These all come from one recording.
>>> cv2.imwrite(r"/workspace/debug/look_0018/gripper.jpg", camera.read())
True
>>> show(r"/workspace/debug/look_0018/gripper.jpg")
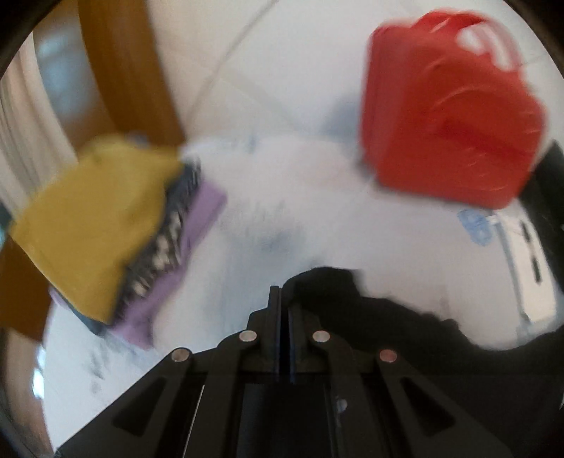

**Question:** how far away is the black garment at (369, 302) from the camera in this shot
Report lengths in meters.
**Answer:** I'd estimate 0.178 m.

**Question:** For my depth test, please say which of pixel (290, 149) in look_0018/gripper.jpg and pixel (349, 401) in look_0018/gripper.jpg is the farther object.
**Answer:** Probably pixel (290, 149) in look_0018/gripper.jpg.

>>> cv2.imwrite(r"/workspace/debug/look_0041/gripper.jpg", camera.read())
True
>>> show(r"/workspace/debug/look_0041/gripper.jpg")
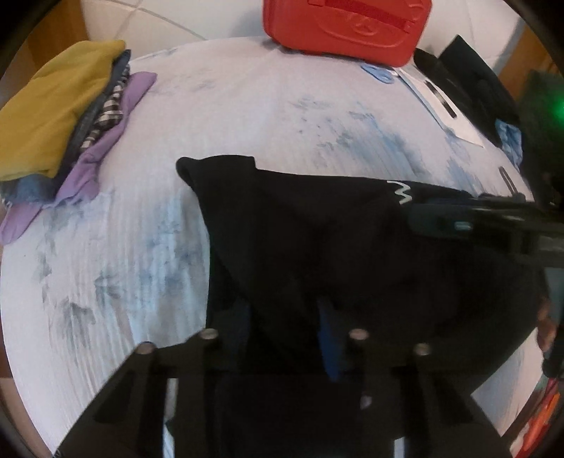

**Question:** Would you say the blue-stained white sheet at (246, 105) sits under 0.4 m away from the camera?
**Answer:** yes

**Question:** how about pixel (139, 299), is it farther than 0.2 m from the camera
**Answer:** no

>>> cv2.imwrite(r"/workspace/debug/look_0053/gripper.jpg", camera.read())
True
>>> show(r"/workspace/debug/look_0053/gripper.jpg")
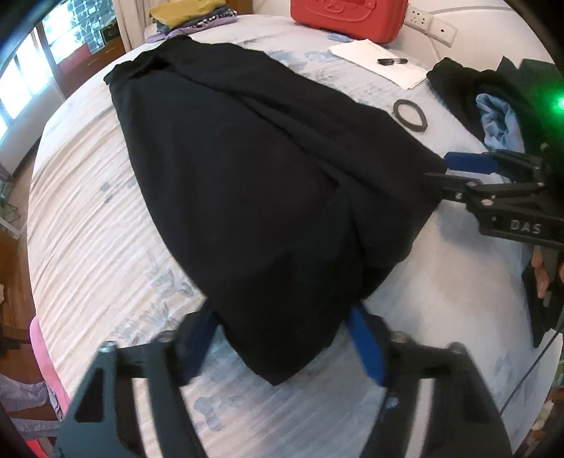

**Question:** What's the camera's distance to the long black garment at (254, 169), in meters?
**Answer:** I'd say 0.139 m.

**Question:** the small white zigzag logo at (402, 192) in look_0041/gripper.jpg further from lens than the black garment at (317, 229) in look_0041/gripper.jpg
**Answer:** yes

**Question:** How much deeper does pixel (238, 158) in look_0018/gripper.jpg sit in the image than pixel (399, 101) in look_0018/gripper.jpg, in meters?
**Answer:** I'd say 0.191 m.

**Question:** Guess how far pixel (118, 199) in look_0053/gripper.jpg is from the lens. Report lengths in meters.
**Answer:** I'd estimate 0.144 m.

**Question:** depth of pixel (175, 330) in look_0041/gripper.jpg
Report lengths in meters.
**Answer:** Its depth is about 0.124 m.

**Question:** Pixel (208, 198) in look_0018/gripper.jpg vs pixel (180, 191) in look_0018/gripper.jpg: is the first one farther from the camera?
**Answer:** yes

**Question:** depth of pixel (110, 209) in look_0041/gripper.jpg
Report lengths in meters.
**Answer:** Estimated at 0.148 m.

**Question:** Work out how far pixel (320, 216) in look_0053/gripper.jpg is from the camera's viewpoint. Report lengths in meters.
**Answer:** The depth is 0.125 m.

